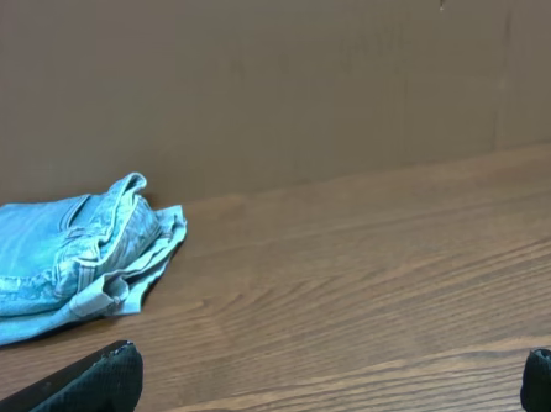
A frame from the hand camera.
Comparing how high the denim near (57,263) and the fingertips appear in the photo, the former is higher.
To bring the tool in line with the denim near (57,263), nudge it left.
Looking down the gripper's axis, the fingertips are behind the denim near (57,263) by 11.0 inches.
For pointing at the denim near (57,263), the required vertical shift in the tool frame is down.
